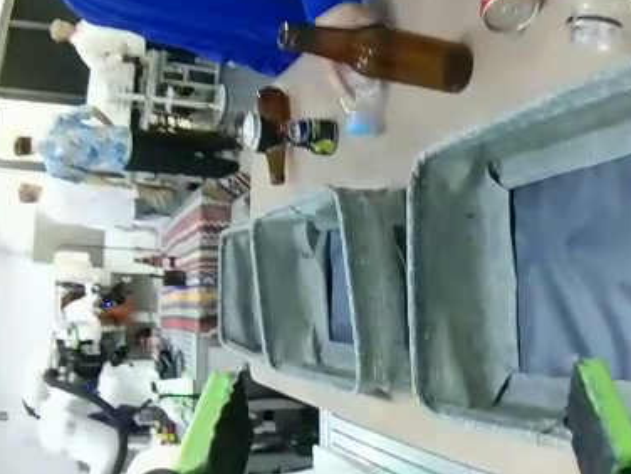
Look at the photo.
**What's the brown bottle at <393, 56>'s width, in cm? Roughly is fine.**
About 5 centimeters across.

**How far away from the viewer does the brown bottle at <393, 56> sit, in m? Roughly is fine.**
It's about 0.56 meters away.

